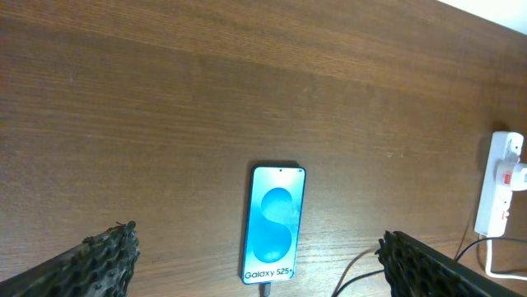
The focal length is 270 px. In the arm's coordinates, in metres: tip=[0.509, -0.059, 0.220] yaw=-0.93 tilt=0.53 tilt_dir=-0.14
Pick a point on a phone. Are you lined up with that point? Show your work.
Phone: pixel (277, 181)
Where the gripper would land: (186, 161)
Gap right in the picture ≈ 0.110 m
Gap up in the picture ≈ -0.030 m
Picture right, in the arm's axes = (cos(yaw), sin(yaw)) = (cos(-0.93), sin(-0.93)) = (0.598, -0.802)
Picture up, in the arm's axes = (-sin(yaw), cos(yaw)) = (0.802, 0.598)
Move = gap right × picture right + gap up × picture up = 0.110 × (0.598, -0.802) + (-0.030) × (0.802, 0.598) = (0.042, -0.106) m
New position = tip + move = (0.509, -0.059) + (0.042, -0.106) = (0.551, -0.165) m
Distance to move = √(0.042² + (-0.106)²) = 0.114 m
Lined up (within 0.02 m)? 0.114 ≥ 0.02, so no
